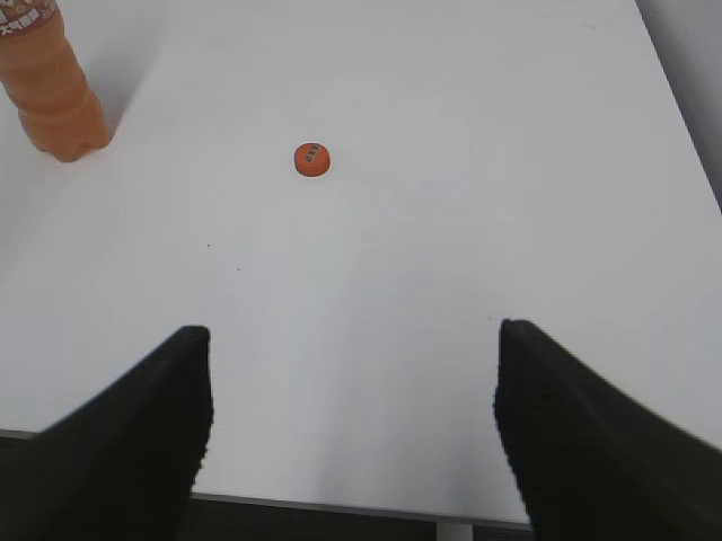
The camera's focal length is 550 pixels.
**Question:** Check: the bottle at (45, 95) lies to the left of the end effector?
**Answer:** yes

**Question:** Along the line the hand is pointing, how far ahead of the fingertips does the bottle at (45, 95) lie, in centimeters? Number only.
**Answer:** 33.1

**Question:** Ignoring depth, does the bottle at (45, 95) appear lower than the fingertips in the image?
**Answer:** no

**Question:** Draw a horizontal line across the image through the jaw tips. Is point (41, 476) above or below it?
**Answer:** below

